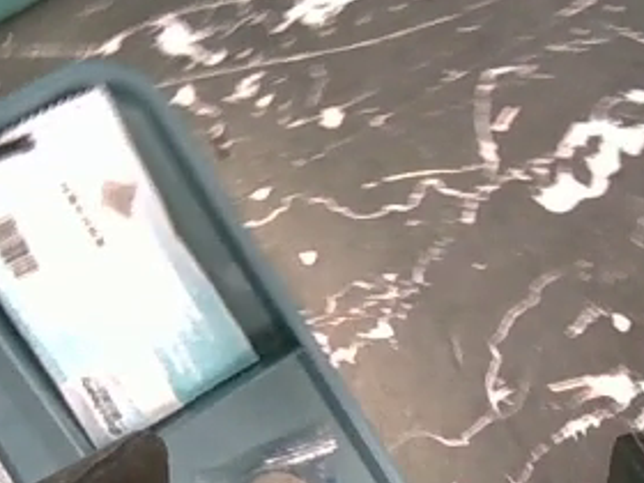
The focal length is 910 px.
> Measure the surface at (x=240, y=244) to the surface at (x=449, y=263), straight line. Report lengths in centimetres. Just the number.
7.8
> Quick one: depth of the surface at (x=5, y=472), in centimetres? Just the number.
29.7
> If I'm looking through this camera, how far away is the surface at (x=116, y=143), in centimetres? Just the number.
29.5
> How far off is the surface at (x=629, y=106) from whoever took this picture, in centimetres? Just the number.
34.6
